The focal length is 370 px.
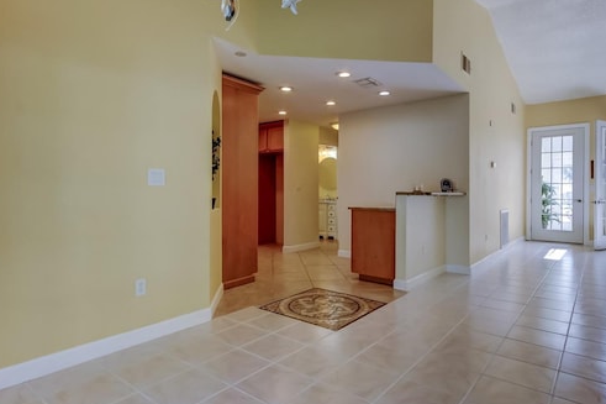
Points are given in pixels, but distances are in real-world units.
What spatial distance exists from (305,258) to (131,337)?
364 centimetres

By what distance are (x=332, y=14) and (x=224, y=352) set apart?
3.18m

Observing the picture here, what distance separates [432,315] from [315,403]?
1839 millimetres

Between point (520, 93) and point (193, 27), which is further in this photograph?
point (520, 93)

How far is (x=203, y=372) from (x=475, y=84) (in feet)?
16.1

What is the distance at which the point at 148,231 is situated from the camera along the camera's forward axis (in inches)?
113

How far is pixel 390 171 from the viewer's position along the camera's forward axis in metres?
5.76

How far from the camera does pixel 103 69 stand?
100 inches

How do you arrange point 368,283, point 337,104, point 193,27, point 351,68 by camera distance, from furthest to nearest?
point 337,104 > point 368,283 > point 351,68 > point 193,27

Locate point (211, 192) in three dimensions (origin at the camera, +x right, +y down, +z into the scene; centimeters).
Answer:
(-88, -10, 353)

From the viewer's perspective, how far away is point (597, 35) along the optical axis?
18.2ft

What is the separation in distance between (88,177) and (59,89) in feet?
1.97

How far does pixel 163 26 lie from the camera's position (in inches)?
113

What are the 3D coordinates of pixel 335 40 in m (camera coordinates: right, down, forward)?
(0.31, -1.60, 3.55)

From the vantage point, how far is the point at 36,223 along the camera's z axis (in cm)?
231

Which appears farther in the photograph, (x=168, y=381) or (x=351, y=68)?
(x=351, y=68)

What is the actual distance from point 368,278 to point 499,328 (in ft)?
5.78

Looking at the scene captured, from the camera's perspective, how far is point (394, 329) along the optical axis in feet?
10.5

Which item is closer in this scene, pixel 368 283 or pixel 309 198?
pixel 368 283

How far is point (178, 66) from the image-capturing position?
9.78 ft

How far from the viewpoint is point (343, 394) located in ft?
7.22

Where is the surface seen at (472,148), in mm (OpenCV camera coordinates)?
(2332, -742, 5077)

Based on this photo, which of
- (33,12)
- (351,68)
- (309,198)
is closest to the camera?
(33,12)
